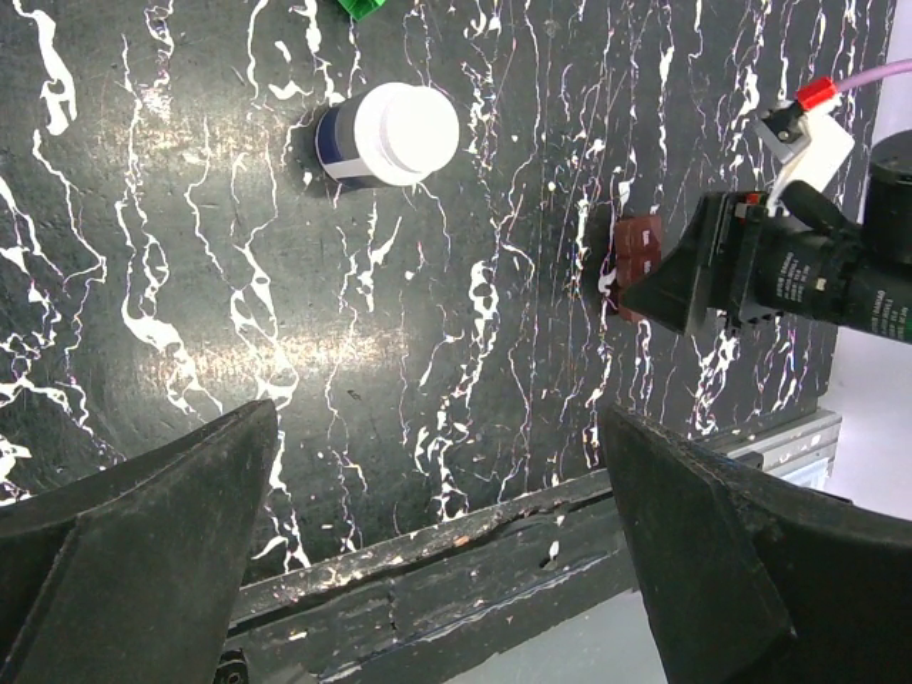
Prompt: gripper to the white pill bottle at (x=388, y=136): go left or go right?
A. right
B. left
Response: B

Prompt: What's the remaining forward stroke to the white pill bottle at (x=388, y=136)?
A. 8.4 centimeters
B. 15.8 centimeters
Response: B

